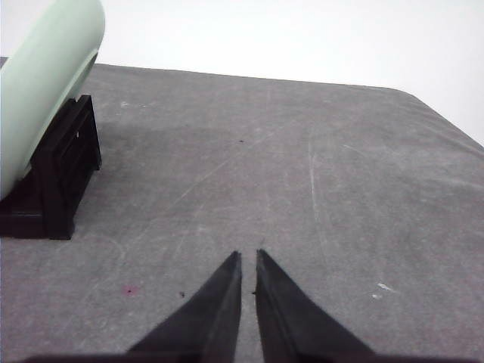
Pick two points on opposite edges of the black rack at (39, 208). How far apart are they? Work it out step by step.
True size: about 13.6 cm
Edges: (28, 238), (86, 95)
Size in the image = sqrt((86 - 28)^2 + (238 - 95)^2) = 154 px
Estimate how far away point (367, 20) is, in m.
0.66
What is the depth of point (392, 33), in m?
0.67
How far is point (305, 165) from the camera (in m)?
0.42
